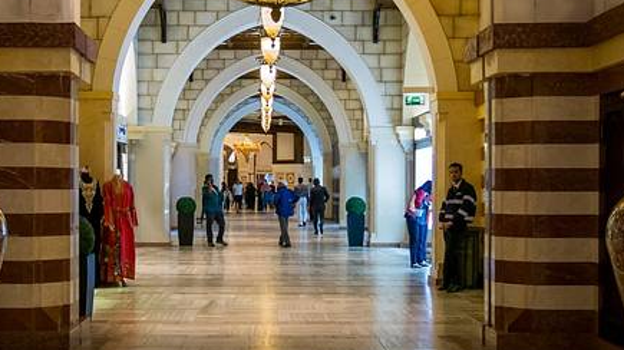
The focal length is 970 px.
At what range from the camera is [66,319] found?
22.6 ft

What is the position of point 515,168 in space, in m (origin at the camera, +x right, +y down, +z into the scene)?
(1.42, -0.05, 6.78)

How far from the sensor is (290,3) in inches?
258

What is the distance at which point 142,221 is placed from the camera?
17.0 m

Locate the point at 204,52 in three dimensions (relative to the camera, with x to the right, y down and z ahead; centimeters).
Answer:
(-189, -215, 1687)

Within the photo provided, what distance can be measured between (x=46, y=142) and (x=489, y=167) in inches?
125

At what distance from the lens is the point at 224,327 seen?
26.5 ft

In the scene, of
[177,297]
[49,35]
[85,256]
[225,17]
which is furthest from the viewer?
[225,17]

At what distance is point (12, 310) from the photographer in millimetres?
6758

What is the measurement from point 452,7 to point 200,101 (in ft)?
35.7

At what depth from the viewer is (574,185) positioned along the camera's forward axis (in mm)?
6734

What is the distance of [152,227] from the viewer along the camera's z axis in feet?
55.9

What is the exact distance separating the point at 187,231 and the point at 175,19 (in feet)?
12.5

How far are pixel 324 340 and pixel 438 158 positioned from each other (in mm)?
4252

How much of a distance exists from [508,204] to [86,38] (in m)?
3.33

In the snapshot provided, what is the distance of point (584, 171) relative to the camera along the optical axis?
265 inches

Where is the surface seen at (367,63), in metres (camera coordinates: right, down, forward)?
(0.97, -1.93, 16.81)

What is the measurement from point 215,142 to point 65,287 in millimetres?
24286

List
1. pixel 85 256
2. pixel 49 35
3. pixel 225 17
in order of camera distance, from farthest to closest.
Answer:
pixel 225 17, pixel 85 256, pixel 49 35

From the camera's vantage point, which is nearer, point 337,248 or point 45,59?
point 45,59

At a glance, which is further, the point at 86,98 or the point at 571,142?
the point at 86,98

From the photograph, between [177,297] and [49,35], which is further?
[177,297]

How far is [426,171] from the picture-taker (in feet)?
57.2
